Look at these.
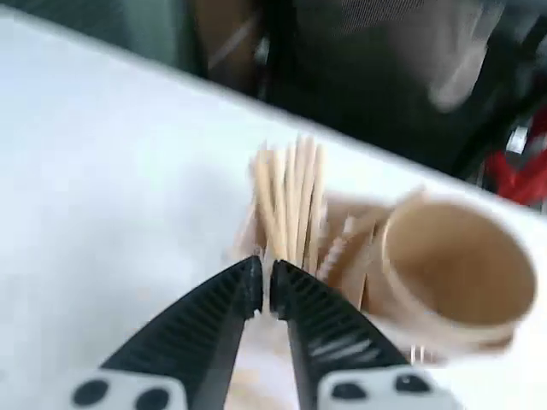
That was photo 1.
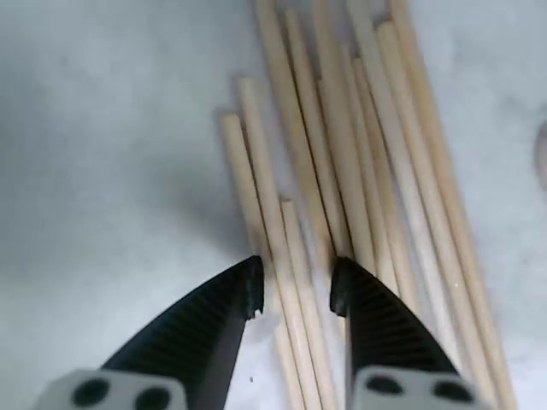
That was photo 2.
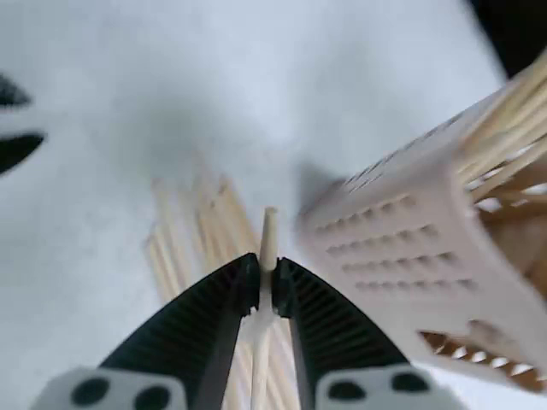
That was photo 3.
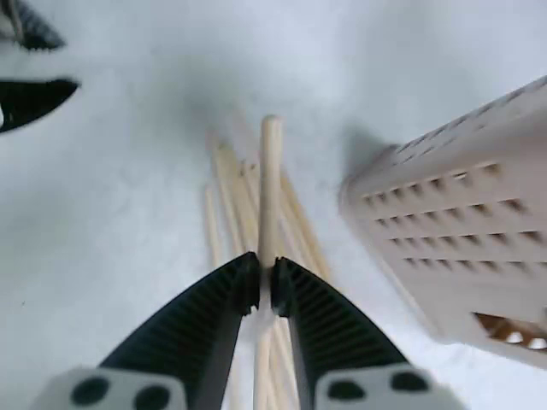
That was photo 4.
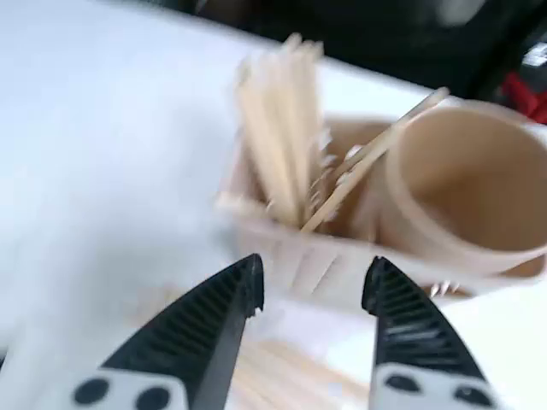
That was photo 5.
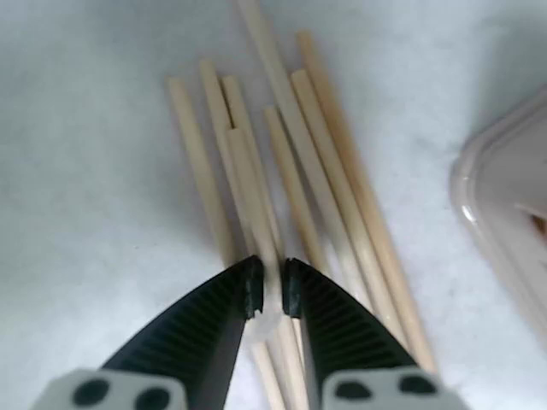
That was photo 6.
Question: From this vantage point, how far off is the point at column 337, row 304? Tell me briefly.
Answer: 107 millimeters from the camera.

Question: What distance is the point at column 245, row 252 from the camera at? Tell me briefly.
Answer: 150 millimeters from the camera.

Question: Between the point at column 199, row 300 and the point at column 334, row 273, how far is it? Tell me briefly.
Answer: Looks like 63 millimeters.

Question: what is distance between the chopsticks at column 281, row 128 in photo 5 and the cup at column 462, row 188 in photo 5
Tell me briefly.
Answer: About 114 millimeters apart.

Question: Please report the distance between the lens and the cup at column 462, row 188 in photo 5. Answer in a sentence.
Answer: It's roughly 225 millimeters from the lens.

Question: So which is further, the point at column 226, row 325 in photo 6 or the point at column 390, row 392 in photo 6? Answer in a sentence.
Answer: The point at column 226, row 325 in photo 6 is the farther one.

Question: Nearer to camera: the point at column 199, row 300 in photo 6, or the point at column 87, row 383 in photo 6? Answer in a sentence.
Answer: The point at column 87, row 383 in photo 6 is nearer.

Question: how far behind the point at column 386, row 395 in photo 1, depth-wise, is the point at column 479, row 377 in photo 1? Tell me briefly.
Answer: Looks like 251 millimeters.

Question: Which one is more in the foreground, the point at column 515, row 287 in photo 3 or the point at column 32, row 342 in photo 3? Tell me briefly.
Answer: Going with the point at column 515, row 287 in photo 3.

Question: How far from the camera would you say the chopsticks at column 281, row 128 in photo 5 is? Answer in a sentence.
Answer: It's about 191 millimeters away.

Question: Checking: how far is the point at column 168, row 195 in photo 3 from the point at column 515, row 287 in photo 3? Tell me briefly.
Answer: Close to 214 millimeters.

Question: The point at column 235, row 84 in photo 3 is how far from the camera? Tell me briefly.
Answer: Approximately 305 millimeters.

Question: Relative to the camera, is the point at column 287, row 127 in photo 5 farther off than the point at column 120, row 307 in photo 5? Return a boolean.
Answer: False

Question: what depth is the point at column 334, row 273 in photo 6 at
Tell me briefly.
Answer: Maybe 153 millimeters.

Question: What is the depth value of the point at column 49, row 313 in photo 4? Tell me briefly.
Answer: About 212 millimeters.

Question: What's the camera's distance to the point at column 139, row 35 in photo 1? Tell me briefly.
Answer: Maybe 871 millimeters.

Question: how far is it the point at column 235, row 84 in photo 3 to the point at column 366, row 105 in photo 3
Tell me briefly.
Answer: 119 millimeters or so.

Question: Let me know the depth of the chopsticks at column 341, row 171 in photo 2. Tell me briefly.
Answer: Depth: 143 millimeters.

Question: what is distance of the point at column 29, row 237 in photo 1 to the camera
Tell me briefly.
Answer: 345 millimeters from the camera.

